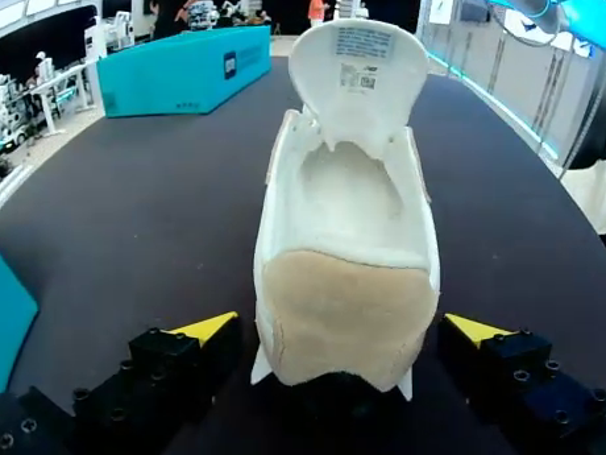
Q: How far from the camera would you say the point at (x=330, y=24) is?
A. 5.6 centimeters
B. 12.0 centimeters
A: B. 12.0 centimeters
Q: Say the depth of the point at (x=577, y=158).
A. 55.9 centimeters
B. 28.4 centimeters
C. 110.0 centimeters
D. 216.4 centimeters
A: C. 110.0 centimeters
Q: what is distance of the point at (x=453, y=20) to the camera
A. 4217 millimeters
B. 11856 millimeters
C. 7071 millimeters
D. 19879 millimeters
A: A. 4217 millimeters
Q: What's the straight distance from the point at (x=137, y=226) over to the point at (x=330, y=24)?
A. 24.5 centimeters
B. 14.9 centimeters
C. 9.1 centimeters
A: A. 24.5 centimeters
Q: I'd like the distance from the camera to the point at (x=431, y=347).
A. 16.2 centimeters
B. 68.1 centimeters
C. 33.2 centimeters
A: A. 16.2 centimeters
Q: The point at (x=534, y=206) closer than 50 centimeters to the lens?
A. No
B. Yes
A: B. Yes
